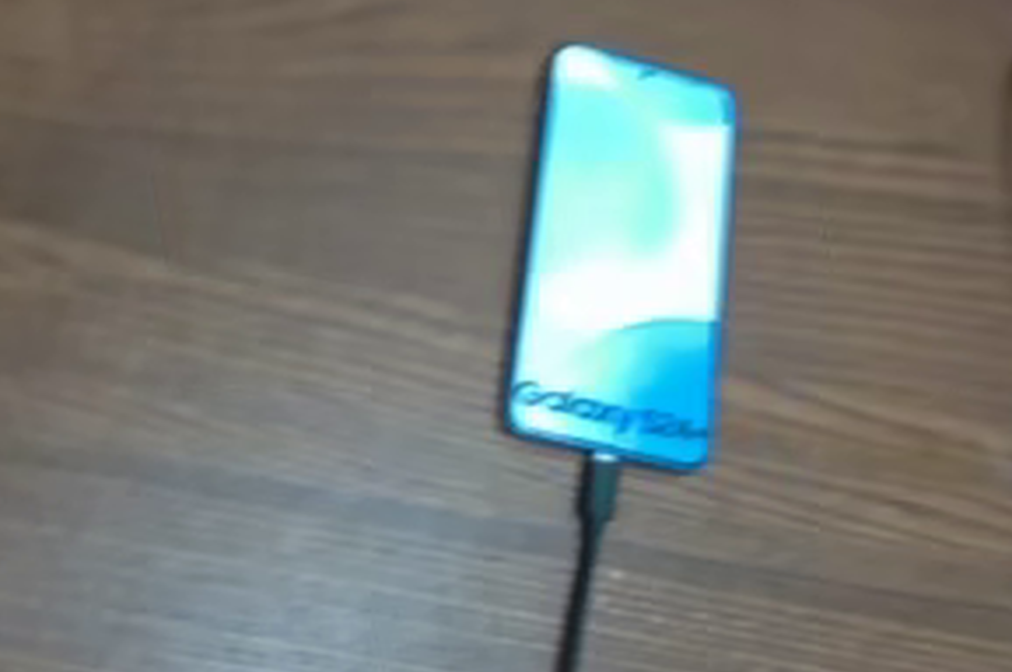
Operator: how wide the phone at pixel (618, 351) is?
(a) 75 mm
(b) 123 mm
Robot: a
